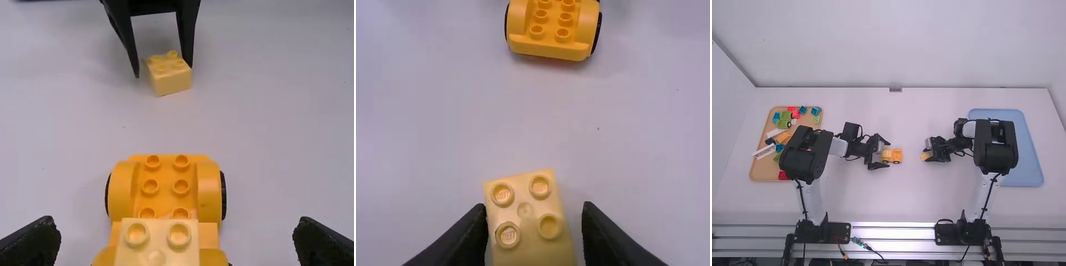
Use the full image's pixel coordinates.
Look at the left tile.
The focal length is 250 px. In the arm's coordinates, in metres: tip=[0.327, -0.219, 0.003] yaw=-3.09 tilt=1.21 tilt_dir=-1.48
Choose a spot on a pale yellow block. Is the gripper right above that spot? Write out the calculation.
Pale yellow block: at (156, 256)
Going straight down, the gripper lands at: (174, 231)
Gap right in the image ≈ -0.006 m
Gap up in the image ≈ -0.009 m
Image right, in the arm's axes = (cos(yaw), sin(yaw)) = (cos(-3.09), sin(-3.09)) = (-0.999, -0.052)
Image up, in the arm's axes = (-sin(yaw), cos(yaw)) = (0.052, -0.999)
Move = gap right * image right + gap up * image up = -0.006 * (-0.999, -0.052) + (-0.009) * (0.052, -0.999) = (0.006, 0.009) m
New position = tip + move = (0.327, -0.219) + (0.006, 0.009) = (0.333, -0.210) m
Distance to move = sqrt(0.006^2 + 0.009^2) = 0.011 m
Lined up (within 0.02 m)? 0.011 < 0.02, so yes
